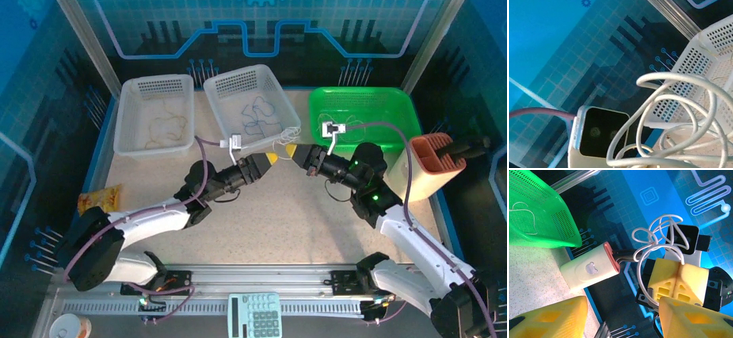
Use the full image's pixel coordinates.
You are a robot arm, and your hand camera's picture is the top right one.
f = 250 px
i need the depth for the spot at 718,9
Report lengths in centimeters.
75.9 cm

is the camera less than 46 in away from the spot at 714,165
yes

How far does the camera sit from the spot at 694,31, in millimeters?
887 mm

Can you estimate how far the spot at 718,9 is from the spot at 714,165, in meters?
0.477 m

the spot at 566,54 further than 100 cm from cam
no

